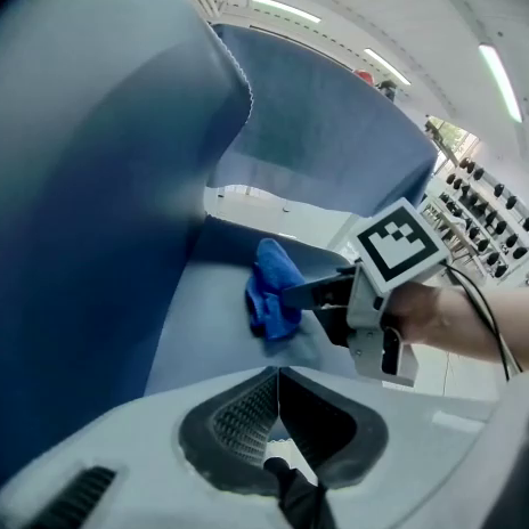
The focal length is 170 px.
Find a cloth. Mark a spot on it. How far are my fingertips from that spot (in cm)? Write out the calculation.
Where the fingertips would meet: at (288, 362), depth ≈ 11.0 cm
Cloth: at (275, 271), depth ≈ 24.0 cm
Forward = object depth − fingertip depth = 24.0 − 11.0 = 13.0 cm
Right of the fingertips ≈ -0.9 cm
Down from the fingertips ≈ -7.0 cm
Total distance = √(forward² + right² + down²) = √(13.0² + (-0.9)² + (-7.0)²) = 14.8 cm
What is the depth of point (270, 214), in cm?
118.8
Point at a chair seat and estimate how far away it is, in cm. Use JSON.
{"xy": [206, 339], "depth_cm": 21.2}
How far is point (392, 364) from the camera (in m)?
0.14
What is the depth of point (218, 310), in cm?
23.8
